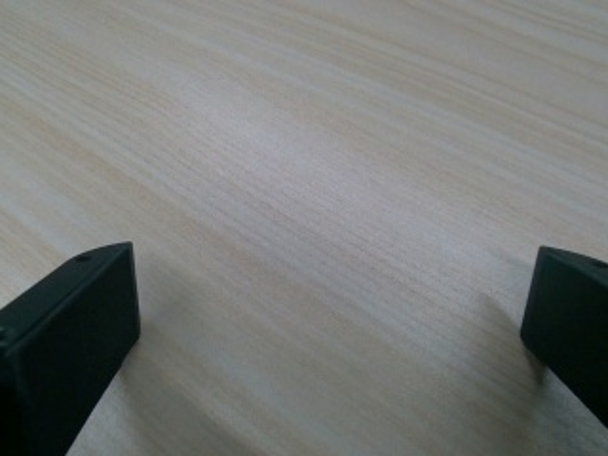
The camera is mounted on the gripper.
Operator: Along the viewing direction, how far away is the spot at <424, 354>? No need to be exact.
Robot: 4in
Operator: Camera-to-spot at <69, 426> range? No need to be exact.
Robot: 2in
Operator: For the log: distance between the spot at <325, 329> and the spot at <168, 111>? No need to be exact.
Robot: 3in
Operator: The spot at <424, 354> is how far from the spot at <69, 426>? No need to be exact.
Robot: 3in
Operator: how far away is the spot at <168, 111> from the camera in this shot
No need to be exact.
Robot: 5in
Operator: is the spot at <439, 361> nearer to camera compared to the spot at <111, 287>
Robot: no
